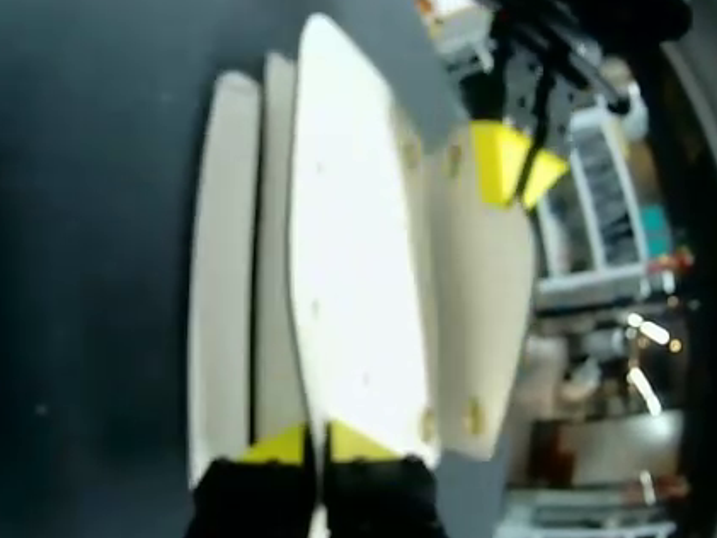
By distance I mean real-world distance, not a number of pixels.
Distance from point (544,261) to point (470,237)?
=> 2.61 meters.
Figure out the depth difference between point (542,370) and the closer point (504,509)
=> 0.75 meters.
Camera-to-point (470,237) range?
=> 0.18 meters.
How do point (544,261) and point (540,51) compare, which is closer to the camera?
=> Point (540,51).
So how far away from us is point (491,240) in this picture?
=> 0.17 meters.
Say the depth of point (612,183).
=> 2.13 meters.
